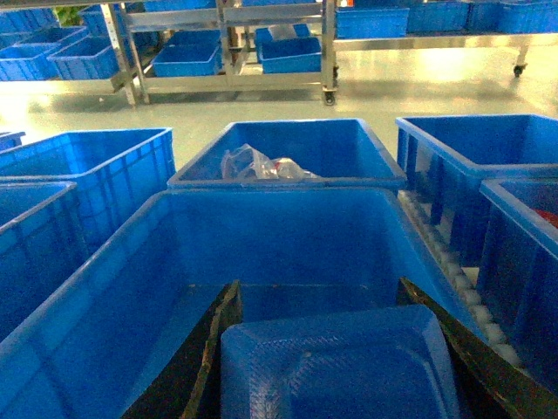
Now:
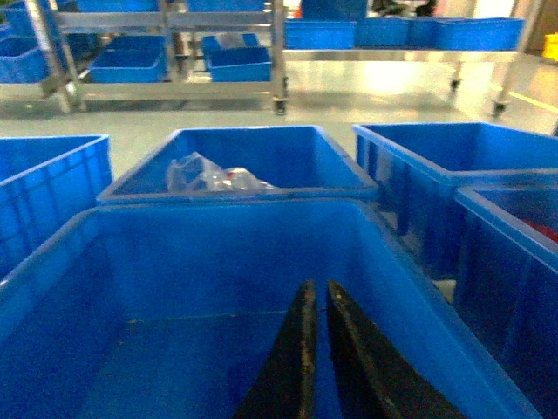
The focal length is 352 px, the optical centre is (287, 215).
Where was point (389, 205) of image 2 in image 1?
[426, 196]
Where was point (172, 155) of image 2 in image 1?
[226, 146]
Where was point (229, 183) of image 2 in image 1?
[275, 172]
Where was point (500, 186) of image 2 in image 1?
[525, 179]
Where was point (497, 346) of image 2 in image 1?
[510, 325]
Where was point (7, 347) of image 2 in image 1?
[111, 290]
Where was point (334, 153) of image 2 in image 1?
[372, 145]
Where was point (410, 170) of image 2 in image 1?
[443, 163]
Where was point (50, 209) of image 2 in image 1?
[126, 192]
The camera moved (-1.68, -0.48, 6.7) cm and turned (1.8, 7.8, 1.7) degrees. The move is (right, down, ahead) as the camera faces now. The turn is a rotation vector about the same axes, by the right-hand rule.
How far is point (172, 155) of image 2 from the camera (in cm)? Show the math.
In image 1: (226, 146)
Lens distortion: small
With the camera's turn undone = (226, 146) rotated by (-1.8, -7.8, -1.7) degrees = (174, 158)
Shift in y = 158 - 155 = 3 px, too small to triangulate
Estimated depth ≈ 72.7 cm
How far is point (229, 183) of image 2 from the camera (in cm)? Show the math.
In image 1: (275, 172)
Lens distortion: small
With the camera's turn undone = (275, 172) rotated by (-1.8, -7.8, -1.7) degrees = (225, 184)
Shift in x = 225 - 229 = -4 px, too small to triangulate
Estimated depth ≈ 65.5 cm
